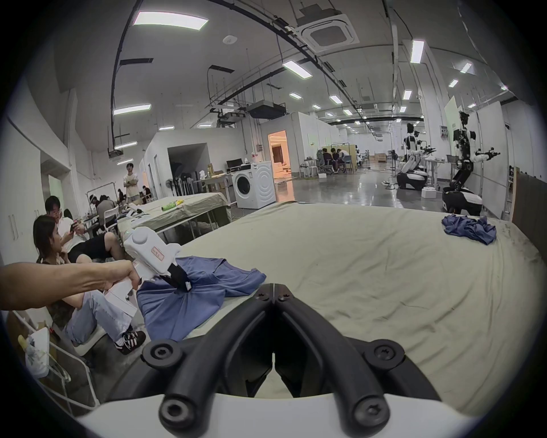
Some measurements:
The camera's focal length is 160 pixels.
Q: depth check: the spot at 381,299 vs the spot at 192,149, which is farther
A: spot at 192,149
Q: Quick check: how far is the spot at 259,192 from the spot at 225,179 (meters)?
A: 0.83
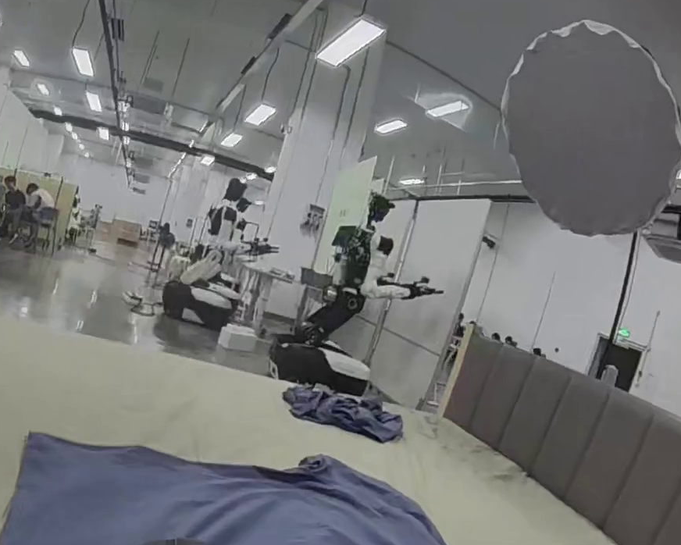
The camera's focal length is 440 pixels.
Q: depth check: the spot at 397,51 vs the spot at 499,518, which is farther
A: spot at 397,51
Q: Quick check: how far is the spot at 218,2 from the spot at 461,277 (meters)?
A: 6.12
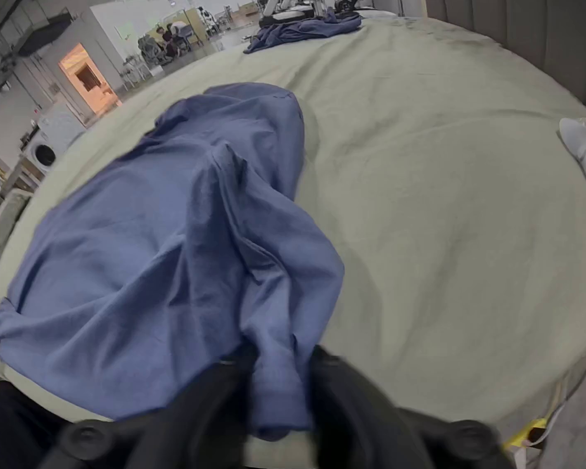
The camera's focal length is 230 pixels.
Q: depth check: the spot at 451,379 vs the spot at 397,251, which is farther
A: spot at 397,251
Q: Quick check: how far is the spot at 278,222 from the spot at 301,86 (meters)?
A: 0.27
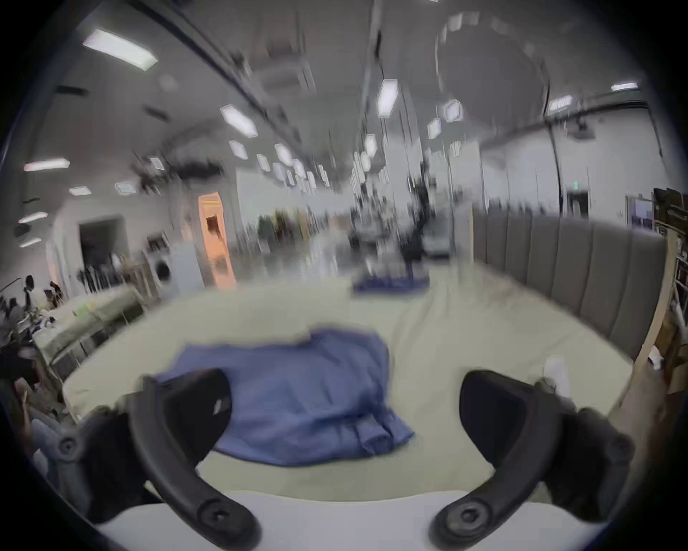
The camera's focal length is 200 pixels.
Q: depth check: the spot at 395,318 vs the spot at 401,250, which is farther
A: spot at 401,250
Q: Quick check: how far is the spot at 363,269 from the spot at 442,260 (meters)?
A: 1.11
